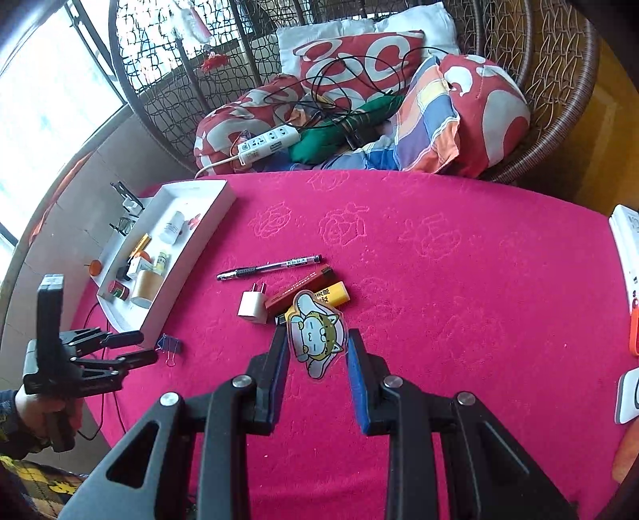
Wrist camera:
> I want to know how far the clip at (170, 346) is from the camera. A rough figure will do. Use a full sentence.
From the viewpoint of this photo, the clip at (170, 346) is 27 cm away.
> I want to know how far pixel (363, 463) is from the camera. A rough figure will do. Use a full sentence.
From the viewpoint of this photo, pixel (363, 463) is 16 cm away.
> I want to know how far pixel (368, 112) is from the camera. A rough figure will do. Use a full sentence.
From the viewpoint of this photo, pixel (368, 112) is 45 cm away.
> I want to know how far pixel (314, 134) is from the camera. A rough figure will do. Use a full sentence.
From the viewpoint of this photo, pixel (314, 134) is 43 cm away.
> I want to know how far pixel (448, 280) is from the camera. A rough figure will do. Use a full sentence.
From the viewpoint of this photo, pixel (448, 280) is 22 cm away.
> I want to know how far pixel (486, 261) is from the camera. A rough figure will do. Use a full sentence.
From the viewpoint of this photo, pixel (486, 261) is 21 cm away.
